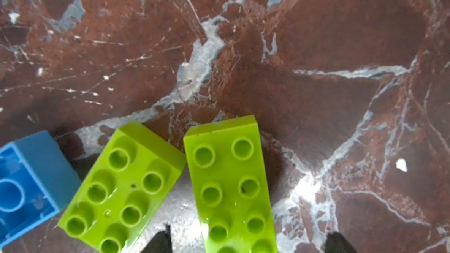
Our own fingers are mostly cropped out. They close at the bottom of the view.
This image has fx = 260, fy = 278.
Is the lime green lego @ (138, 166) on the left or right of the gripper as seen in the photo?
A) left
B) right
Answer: A) left
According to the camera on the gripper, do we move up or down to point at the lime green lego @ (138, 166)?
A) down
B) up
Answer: B) up
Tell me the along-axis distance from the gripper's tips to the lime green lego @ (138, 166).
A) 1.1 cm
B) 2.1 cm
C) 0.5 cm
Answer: B) 2.1 cm
